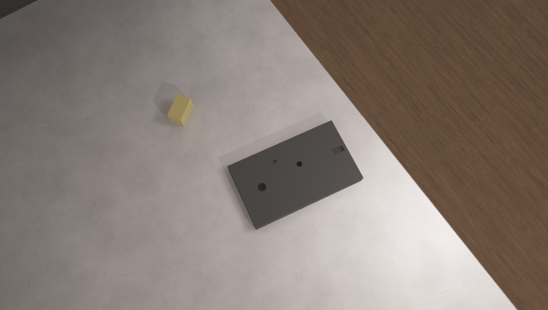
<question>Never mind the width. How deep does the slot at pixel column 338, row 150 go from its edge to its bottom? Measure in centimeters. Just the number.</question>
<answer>0.5</answer>
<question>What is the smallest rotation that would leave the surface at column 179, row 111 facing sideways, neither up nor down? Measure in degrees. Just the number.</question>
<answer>89</answer>
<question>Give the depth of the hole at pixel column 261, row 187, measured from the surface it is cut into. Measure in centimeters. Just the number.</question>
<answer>1.1</answer>
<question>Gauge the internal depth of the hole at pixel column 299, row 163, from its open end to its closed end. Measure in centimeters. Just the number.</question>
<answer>1.6</answer>
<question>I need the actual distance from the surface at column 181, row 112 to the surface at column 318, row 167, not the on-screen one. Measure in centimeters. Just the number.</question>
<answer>23.2</answer>
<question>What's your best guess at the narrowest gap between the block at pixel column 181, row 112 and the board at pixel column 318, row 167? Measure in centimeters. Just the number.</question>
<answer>10.3</answer>
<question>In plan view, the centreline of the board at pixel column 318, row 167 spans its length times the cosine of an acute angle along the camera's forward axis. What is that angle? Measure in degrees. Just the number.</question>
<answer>63</answer>
